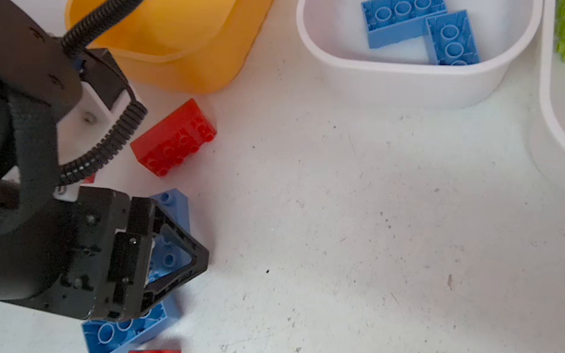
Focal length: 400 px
In terms of depth, which comes first from the camera: the white tub at 407,86 or point 262,93?
a. the white tub at 407,86
b. point 262,93
a
how far away is point 41,136 from the camera in this shot
a. 14.5 centimeters
b. 9.6 centimeters
a
Please compute the straight-line distance between point 379,72 and the white tub at 407,86.
a. 17.4 centimeters
b. 2.6 centimeters
c. 9.3 centimeters
d. 4.9 centimeters
b
Where along the depth axis is point 187,317, counting from the camera?
a. 14.6 centimeters
b. 30.8 centimeters
b
If I'm looking through this camera, how far away is point 357,91?
a. 31.0 centimeters
b. 16.8 centimeters
c. 9.1 centimeters
d. 5.0 centimeters
a
